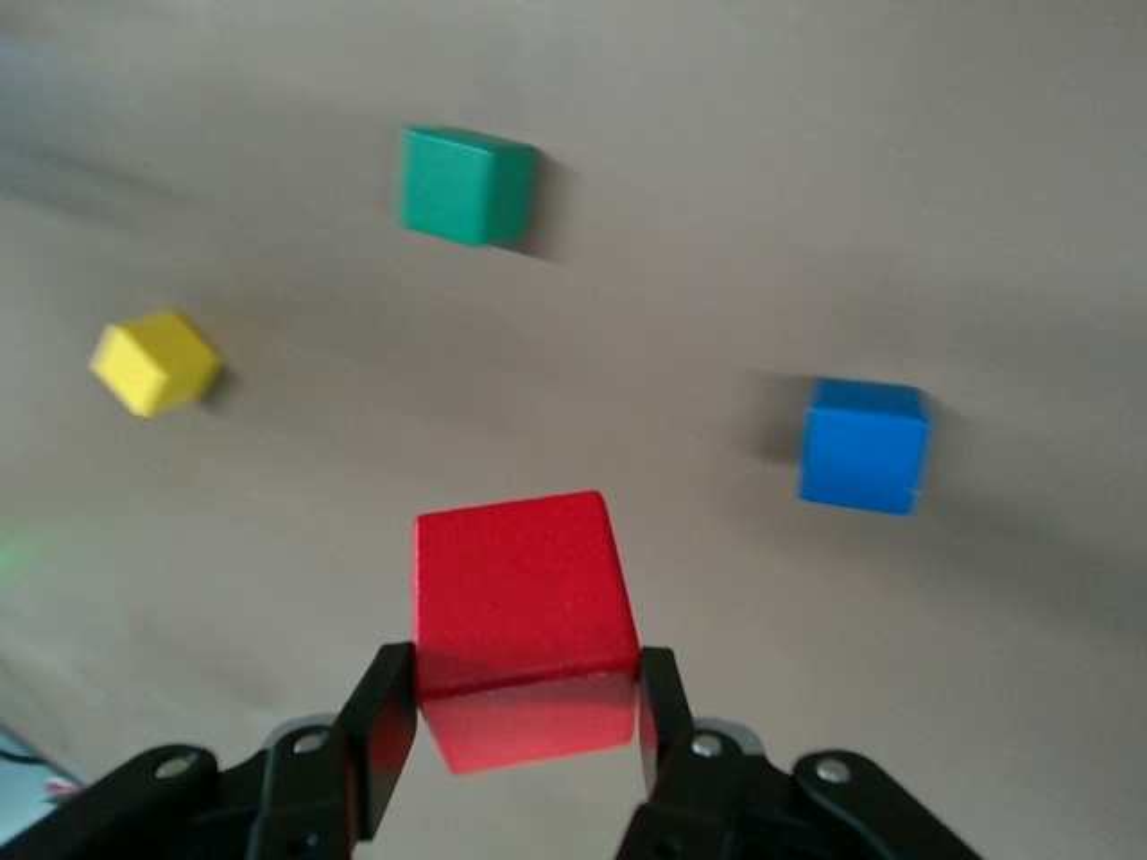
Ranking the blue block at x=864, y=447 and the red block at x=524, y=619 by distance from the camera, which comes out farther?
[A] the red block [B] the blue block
B
